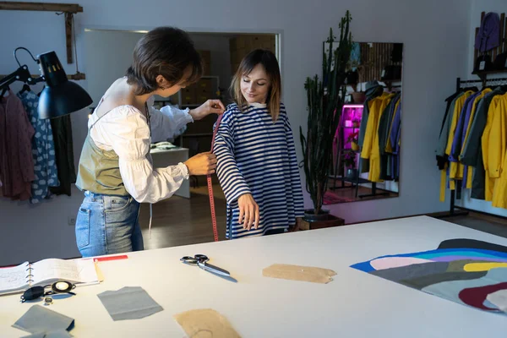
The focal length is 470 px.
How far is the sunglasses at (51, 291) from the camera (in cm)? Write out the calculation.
Edges: (21, 294), (75, 286)
Real span: about 13.5 cm
Span in pixels = sqrt((75 - 21)^2 + (294 - 286)^2) = 55 px
Distance = focal length * real span / span in pixels = 470 * 13.5 / 55 = 115.4 cm
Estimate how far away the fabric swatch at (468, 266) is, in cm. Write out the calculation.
Edges: (448, 266), (496, 266)
Real span: about 13.7 cm
Span in pixels = 496 - 448 = 48 px
Distance = focal length * real span / span in pixels = 470 * 13.7 / 48 = 134.1 cm
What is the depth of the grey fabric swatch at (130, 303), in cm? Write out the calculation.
Edges: (97, 295), (163, 309)
Real span: about 15.7 cm
Span in pixels = sqrt((163 - 97)^2 + (309 - 295)^2) = 67 px
Distance = focal length * real span / span in pixels = 470 * 15.7 / 67 = 110.1 cm
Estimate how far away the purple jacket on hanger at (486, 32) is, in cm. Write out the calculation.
Edges: (488, 12), (487, 51)
Real span: about 38.4 cm
Span in pixels = sqrt((488 - 487)^2 + (51 - 12)^2) = 39 px
Distance = focal length * real span / span in pixels = 470 * 38.4 / 39 = 462.8 cm
